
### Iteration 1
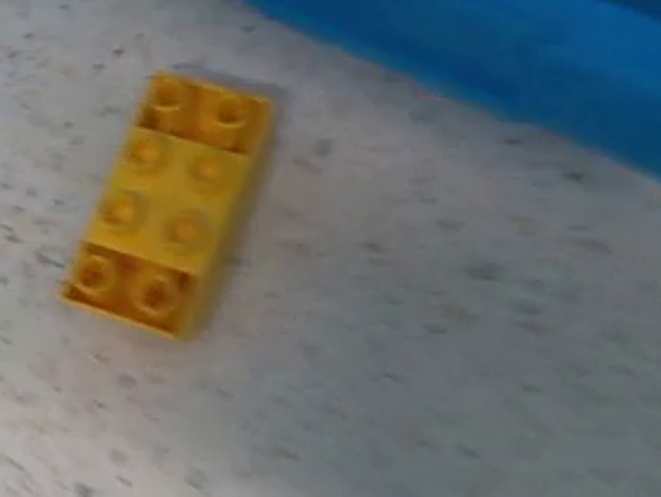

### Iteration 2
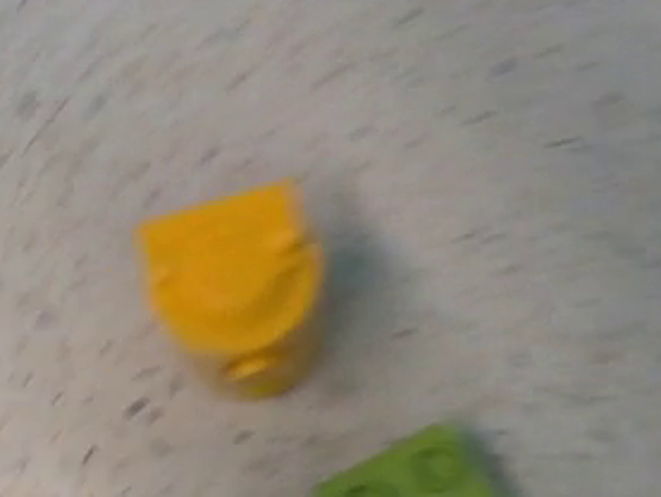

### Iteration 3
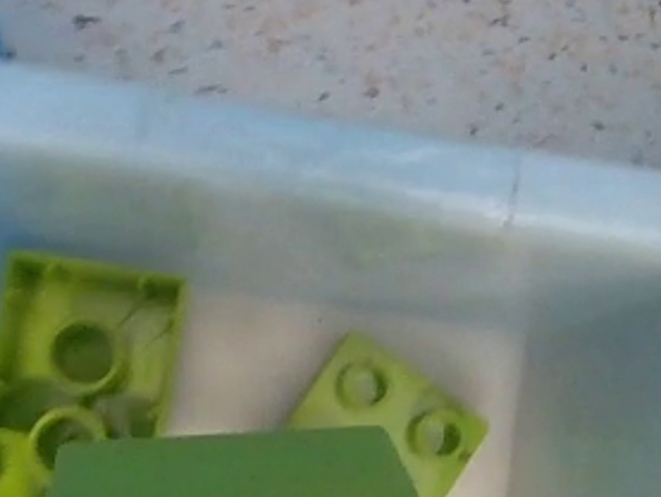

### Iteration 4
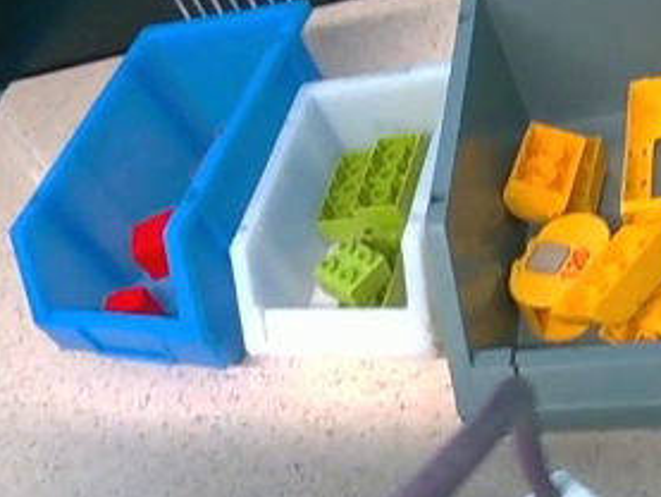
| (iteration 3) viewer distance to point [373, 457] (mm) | 84 |
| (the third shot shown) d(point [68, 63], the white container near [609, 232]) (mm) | 120 |
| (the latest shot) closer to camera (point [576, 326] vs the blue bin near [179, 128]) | point [576, 326] |
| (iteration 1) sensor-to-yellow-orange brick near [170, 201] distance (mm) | 220 |
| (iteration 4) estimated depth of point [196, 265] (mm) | 538 |
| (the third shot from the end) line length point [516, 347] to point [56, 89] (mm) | 134 |
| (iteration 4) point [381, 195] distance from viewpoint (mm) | 597 |
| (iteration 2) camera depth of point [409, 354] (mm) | 218 |
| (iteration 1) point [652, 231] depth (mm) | 233 |
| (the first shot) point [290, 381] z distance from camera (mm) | 224 |
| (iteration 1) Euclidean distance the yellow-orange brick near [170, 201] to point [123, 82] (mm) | 51 |
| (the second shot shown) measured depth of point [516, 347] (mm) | 219 |
